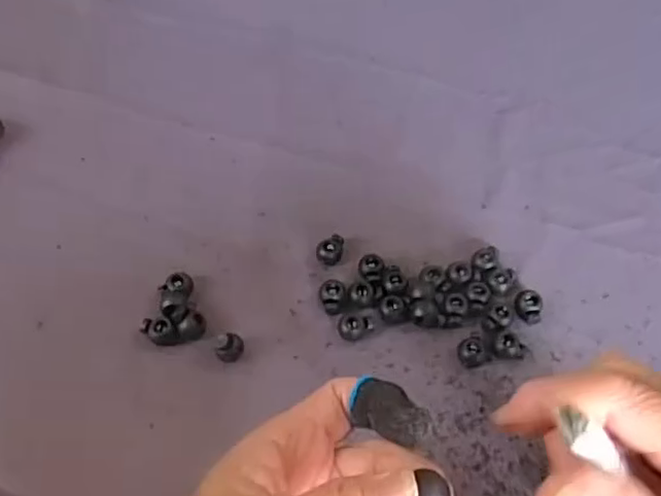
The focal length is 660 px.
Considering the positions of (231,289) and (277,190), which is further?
(277,190)

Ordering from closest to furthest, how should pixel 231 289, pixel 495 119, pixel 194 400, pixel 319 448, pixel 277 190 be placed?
pixel 319 448 < pixel 194 400 < pixel 231 289 < pixel 277 190 < pixel 495 119

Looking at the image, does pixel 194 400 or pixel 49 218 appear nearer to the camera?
pixel 194 400

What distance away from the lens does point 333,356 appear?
14.47 inches

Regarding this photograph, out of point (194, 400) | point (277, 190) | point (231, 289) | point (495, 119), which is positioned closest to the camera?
point (194, 400)

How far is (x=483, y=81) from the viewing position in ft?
1.752

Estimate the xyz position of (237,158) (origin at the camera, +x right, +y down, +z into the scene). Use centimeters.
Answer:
(-6.3, -6.0, 44.8)

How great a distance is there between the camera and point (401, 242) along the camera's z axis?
0.419 meters

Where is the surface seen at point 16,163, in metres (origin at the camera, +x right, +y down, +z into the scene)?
(-0.210, -0.057, 0.443)

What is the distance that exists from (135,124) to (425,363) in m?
0.262

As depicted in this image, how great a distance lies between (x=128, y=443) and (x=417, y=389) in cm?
15.2

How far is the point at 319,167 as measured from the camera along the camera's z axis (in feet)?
1.470

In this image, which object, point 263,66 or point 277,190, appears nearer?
point 277,190

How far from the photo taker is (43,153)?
1.471 feet

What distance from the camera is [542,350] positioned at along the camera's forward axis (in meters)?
0.371

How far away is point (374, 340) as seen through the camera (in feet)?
1.229

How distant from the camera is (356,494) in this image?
208 mm

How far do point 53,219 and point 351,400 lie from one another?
25.3cm

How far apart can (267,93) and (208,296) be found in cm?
18.2

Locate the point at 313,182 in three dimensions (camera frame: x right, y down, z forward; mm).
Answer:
(-11, -44, 441)

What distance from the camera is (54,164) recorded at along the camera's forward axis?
442 mm

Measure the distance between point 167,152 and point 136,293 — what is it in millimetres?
111

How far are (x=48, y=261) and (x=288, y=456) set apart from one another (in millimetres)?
230
